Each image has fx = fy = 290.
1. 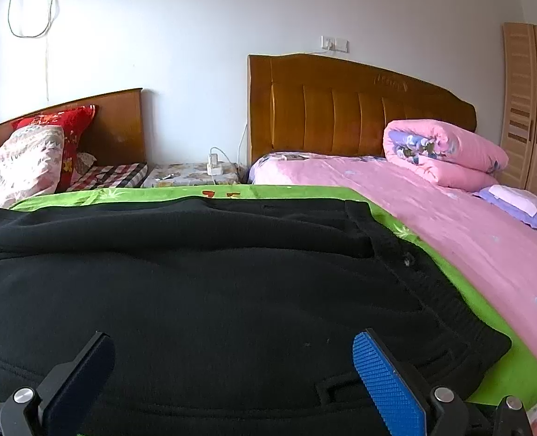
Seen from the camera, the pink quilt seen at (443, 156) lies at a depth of 48 inches.
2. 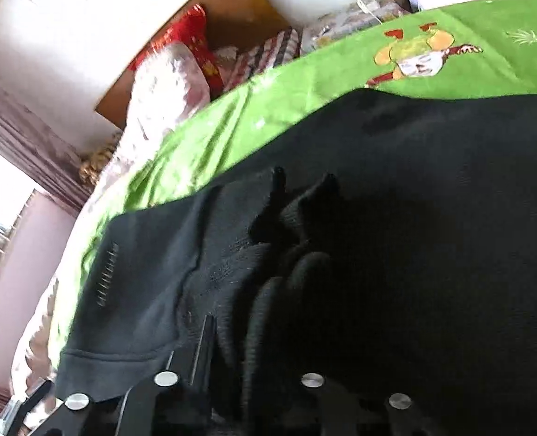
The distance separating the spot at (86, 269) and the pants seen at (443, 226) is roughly 21 inches.
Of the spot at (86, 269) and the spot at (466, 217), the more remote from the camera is the spot at (86, 269).
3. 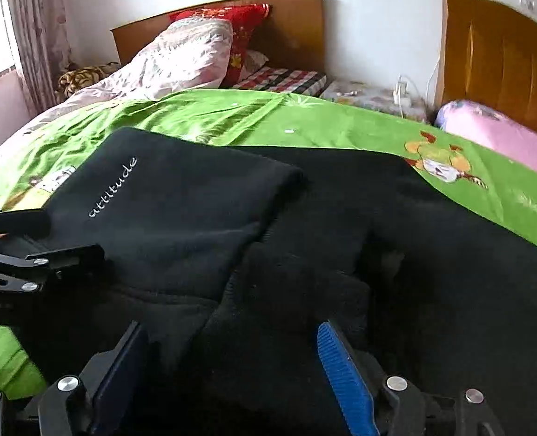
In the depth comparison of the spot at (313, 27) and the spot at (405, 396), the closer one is the spot at (405, 396).
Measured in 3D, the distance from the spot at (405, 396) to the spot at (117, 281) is 6 inches.
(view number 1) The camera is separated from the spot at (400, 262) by 13 inches.
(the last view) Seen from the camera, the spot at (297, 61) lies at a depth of 57 inches.
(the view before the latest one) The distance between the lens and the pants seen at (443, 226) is 5 inches.
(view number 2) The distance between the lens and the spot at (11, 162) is 61 inches.
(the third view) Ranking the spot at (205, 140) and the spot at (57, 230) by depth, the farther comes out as the spot at (205, 140).
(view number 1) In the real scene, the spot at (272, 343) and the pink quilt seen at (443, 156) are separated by 55 inches, point to point.
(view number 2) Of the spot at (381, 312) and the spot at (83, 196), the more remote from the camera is the spot at (83, 196).
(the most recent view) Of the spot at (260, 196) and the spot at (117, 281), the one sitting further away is the spot at (260, 196).
